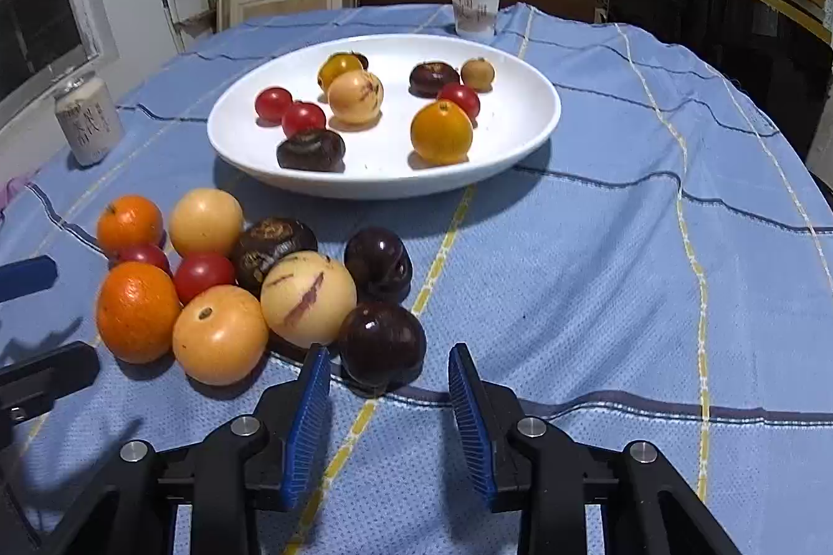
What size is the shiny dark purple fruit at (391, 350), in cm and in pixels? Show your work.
Physical size ~ 3.3 cm
Endpoints: (338, 338), (424, 358)
Apparent size = sqrt((424 - 338)**2 + (358 - 338)**2) = 88 px
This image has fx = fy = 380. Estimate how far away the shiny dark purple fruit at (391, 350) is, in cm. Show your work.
Distance = focal length * physical size / apparent size = 380 * 3.3 / 88 = 14.2 cm
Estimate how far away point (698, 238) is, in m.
0.184
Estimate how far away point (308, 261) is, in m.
0.148
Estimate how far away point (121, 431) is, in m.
0.131
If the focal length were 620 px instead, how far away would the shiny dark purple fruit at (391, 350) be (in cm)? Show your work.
Distance = focal length * physical size / apparent size = 620 * 3.3 / 88 = 23.2 cm
